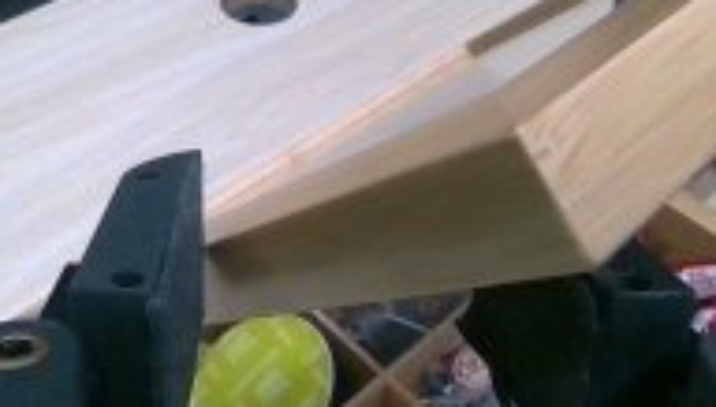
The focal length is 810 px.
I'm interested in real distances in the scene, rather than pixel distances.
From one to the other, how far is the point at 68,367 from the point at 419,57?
443 mm

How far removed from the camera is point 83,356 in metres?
0.070

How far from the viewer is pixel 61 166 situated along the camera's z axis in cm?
40.1

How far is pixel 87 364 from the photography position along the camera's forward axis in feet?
0.238

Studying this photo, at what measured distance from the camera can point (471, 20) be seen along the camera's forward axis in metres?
0.524

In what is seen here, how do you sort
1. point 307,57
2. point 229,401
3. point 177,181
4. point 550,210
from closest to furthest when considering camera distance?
point 550,210
point 177,181
point 229,401
point 307,57

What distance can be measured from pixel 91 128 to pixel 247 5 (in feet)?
0.528

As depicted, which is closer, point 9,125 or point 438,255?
point 438,255

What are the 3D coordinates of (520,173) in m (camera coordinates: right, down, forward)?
(0.013, -0.003, 0.070)

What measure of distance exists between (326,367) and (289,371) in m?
0.013

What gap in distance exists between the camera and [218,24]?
0.496 m

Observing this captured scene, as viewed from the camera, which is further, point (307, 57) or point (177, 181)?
point (307, 57)

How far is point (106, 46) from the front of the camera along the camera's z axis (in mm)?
471

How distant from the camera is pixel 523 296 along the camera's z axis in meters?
0.096

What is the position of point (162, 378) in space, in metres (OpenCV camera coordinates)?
(-0.019, 0.016, 0.075)

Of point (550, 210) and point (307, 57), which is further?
point (307, 57)

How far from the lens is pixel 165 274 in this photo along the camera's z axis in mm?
78

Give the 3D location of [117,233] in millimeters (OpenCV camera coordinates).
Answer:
(-25, 3, 82)

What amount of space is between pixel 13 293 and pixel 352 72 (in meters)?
0.229

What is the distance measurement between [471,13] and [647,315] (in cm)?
47.5

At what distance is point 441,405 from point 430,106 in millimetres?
131

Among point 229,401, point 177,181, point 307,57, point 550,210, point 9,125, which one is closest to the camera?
point 550,210

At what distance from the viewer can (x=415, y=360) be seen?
0.265 metres
